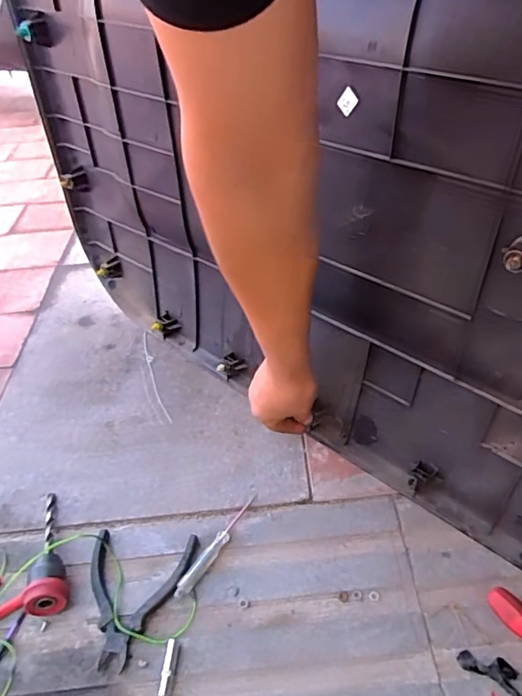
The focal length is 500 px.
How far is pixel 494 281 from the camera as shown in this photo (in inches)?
16.62

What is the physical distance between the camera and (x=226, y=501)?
1.985ft

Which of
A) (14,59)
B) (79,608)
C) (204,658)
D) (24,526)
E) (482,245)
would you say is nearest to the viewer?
(482,245)

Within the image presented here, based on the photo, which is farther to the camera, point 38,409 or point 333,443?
point 38,409

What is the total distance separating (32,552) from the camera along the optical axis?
0.58 m

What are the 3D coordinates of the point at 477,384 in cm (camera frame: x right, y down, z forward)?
(21.8, 3.7, 48.6)

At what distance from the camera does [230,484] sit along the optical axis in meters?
0.62

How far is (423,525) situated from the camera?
553mm

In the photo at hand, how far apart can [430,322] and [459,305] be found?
0.04m

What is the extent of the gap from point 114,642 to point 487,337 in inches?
18.49

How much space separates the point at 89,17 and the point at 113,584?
2.174 feet

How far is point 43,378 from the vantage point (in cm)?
81.2

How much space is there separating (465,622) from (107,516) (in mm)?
422

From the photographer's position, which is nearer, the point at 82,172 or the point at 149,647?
the point at 149,647

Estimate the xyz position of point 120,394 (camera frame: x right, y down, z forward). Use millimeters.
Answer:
(-209, 73, 761)

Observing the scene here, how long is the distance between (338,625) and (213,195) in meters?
0.42

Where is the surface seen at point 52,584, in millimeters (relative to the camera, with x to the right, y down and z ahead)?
(-217, 248, 519)

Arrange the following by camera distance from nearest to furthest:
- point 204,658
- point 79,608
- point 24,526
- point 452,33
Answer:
point 452,33, point 204,658, point 79,608, point 24,526

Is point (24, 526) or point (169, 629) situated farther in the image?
point (24, 526)

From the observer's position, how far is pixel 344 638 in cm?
47.2

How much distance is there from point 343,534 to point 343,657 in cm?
13.3

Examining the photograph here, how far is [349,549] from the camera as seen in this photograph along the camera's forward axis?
0.54 meters

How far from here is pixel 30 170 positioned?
1.58m
